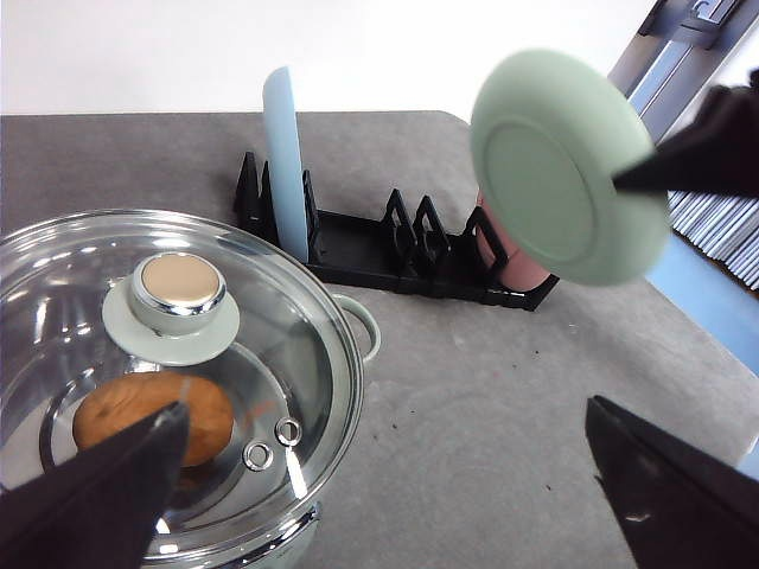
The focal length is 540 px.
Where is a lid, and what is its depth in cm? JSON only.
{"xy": [288, 364], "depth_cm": 43.2}
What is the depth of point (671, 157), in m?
0.294
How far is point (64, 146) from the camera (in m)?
0.619
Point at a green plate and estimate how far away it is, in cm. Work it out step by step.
Position in the image: (554, 129)
Edge pixels: (518, 53), (616, 282)
Apparent size = √((616 - 518)² + (282 - 53)²) = 249 px
True size ≈ 17.0 cm
Distance = focal length × true size / apparent size = 540 × 17.0 / 249 = 36.9 cm
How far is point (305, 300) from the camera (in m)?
0.412
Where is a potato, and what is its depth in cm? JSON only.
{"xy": [122, 402], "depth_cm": 32.9}
